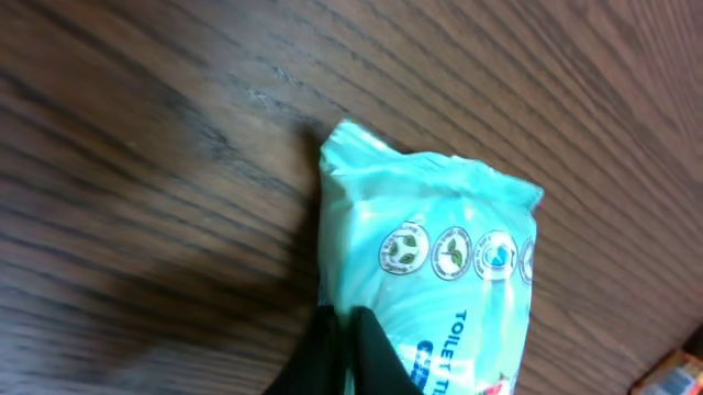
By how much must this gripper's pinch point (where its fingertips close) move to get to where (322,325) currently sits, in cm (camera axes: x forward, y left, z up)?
(-1.6, 0.6, 0.6)

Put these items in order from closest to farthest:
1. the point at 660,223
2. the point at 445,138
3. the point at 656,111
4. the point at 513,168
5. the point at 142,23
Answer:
the point at 142,23 → the point at 445,138 → the point at 513,168 → the point at 656,111 → the point at 660,223

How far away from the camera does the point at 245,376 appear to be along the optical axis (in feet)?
0.347

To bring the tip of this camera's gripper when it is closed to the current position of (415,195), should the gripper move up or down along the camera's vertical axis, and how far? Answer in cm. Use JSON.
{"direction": "up", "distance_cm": 3.5}

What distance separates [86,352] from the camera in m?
0.084

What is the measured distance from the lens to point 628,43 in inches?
6.36

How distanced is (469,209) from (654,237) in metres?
0.192

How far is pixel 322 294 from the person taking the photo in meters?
0.100

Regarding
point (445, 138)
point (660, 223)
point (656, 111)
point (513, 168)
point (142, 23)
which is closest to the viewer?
point (142, 23)

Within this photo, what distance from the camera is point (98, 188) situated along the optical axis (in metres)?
0.077

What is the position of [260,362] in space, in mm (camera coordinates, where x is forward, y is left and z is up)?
(107, 26, -51)

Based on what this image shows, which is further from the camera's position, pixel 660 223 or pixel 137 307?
pixel 660 223

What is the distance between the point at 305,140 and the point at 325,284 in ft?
0.131

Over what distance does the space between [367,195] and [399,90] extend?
0.113ft

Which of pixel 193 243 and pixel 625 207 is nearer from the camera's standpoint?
pixel 193 243

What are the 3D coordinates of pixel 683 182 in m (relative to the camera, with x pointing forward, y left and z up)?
(0.228, -0.216, 0.008)

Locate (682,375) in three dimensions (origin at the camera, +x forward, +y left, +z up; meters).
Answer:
(0.253, -0.239, -0.129)

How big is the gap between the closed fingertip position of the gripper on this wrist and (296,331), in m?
0.024

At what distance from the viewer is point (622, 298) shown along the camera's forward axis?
22.4cm

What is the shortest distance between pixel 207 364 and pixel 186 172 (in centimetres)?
5.5

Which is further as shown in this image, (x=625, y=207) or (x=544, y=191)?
(x=625, y=207)

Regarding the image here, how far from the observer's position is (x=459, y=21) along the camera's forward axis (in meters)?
0.113

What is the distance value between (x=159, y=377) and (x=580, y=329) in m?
0.218

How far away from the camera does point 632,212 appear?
202 mm

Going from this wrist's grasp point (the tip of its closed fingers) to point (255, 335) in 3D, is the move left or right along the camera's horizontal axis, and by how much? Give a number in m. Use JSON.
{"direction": "left", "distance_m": 0.027}

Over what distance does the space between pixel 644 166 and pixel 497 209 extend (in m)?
0.134

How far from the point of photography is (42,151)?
71 millimetres
